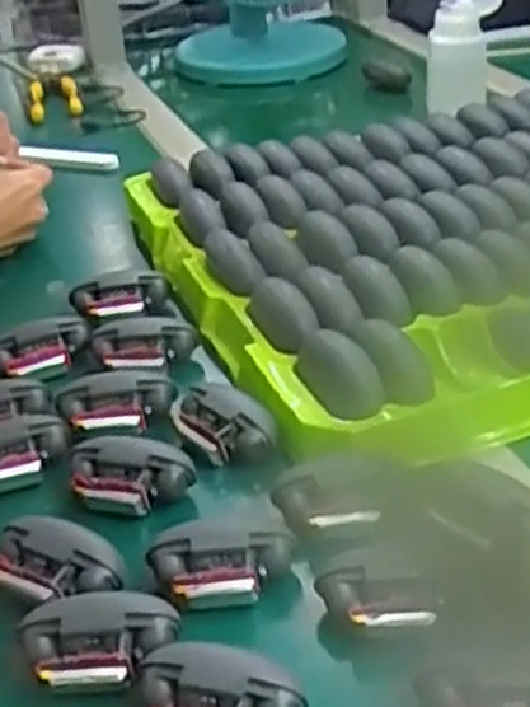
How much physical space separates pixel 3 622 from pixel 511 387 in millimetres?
269

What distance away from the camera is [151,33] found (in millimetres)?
1081

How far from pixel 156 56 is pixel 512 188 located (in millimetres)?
570

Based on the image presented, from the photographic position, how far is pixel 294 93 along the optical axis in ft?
3.403

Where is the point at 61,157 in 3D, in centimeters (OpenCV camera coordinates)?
(-17.3, -16.7, 85.5)

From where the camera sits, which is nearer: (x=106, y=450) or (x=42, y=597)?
(x=42, y=597)

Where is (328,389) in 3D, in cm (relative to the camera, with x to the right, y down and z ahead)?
(3.3, 1.9, 53.1)

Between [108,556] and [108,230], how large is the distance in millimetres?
365

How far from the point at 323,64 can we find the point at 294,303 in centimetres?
52.3

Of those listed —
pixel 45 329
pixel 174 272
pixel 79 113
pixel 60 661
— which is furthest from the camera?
pixel 79 113

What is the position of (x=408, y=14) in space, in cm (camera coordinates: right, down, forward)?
(16.4, -38.7, 113.7)

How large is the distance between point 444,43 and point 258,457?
1.608ft

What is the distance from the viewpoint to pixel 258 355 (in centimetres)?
55.3

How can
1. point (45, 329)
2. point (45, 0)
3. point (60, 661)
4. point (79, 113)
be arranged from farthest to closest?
point (45, 0) > point (79, 113) > point (45, 329) > point (60, 661)

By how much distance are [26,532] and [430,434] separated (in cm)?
19.6

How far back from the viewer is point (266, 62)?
97.9 centimetres

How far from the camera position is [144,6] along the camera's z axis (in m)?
1.115

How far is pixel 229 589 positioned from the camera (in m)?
0.431

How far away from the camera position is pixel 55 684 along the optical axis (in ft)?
1.302

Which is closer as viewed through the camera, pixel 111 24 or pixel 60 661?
pixel 60 661

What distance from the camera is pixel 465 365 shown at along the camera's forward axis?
567mm

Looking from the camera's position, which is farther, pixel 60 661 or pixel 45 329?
pixel 45 329

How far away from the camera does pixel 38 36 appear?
3.624 ft
